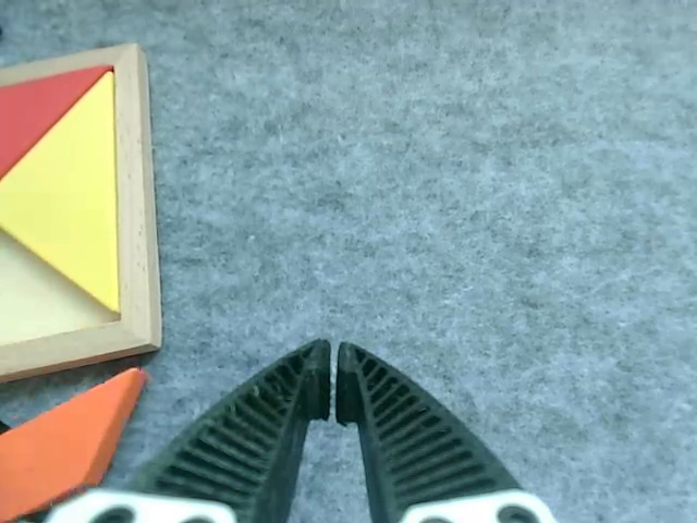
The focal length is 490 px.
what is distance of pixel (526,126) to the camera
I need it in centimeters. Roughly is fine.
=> 18 cm
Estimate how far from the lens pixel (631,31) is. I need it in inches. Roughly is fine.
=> 7 in
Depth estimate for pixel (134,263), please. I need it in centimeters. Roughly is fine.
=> 16 cm
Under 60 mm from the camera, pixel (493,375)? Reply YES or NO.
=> NO
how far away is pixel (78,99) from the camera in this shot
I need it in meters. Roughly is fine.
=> 0.18 m
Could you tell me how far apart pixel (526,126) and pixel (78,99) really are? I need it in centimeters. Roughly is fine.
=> 17 cm
